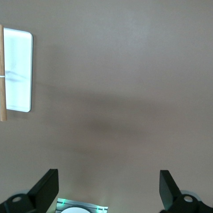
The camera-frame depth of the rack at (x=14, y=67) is 0.53 m.
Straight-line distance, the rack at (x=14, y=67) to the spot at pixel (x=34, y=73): 0.06 m.
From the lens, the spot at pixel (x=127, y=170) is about 0.60 m away.
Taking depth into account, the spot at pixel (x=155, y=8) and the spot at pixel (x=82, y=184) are 0.62 m apart.
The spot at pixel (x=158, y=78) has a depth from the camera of 0.51 m.
